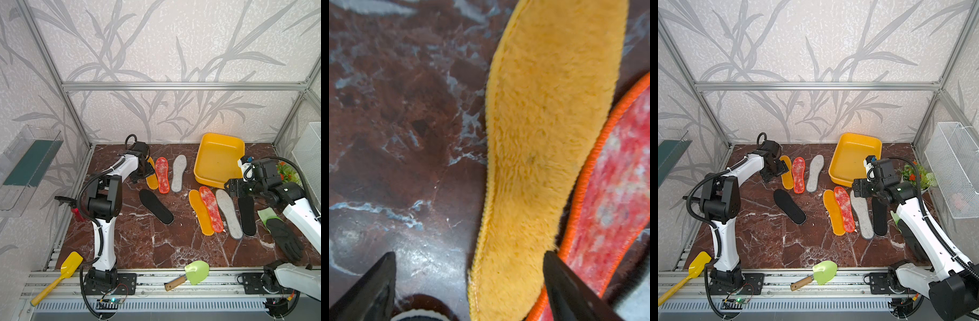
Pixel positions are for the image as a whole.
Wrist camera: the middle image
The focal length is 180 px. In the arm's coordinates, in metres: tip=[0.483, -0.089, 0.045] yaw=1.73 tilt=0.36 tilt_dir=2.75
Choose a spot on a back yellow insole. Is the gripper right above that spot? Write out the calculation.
Back yellow insole: pixel (543, 139)
Where the gripper would land: (462, 232)
Gap right in the image ≈ 0.048 m
Gap up in the image ≈ 0.058 m
Image right, in the arm's axes = (cos(yaw), sin(yaw)) = (cos(1.73), sin(1.73)) = (-0.159, 0.987)
Image up, in the arm's axes = (-sin(yaw), cos(yaw)) = (-0.987, -0.159)
Move = gap right * image right + gap up * image up = 0.048 * (-0.159, 0.987) + 0.058 * (-0.987, -0.159) = (-0.065, 0.038) m
Goal = tip + move = (0.483, -0.089) + (-0.065, 0.038) = (0.418, -0.051) m
Length of the move = sqrt((-0.065)^2 + 0.038^2) = 0.075 m
Lined up (within 0.02 m)? 0.075 >= 0.02, so no
